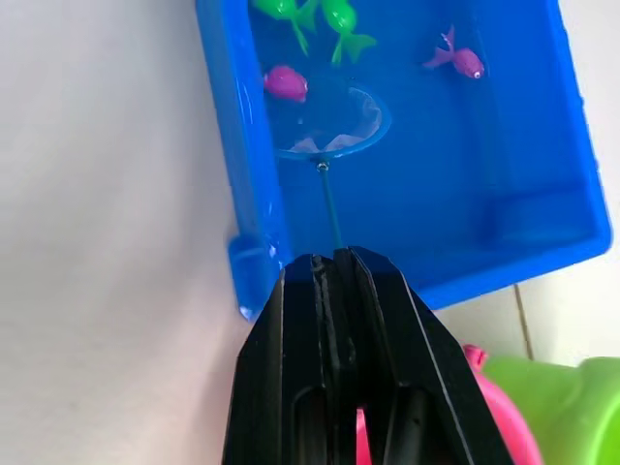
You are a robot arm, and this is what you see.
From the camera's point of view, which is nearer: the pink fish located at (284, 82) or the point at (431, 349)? The point at (431, 349)
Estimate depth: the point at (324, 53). ~8.3 in
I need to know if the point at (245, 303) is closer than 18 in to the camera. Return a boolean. True
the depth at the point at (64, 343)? ~6.4 in
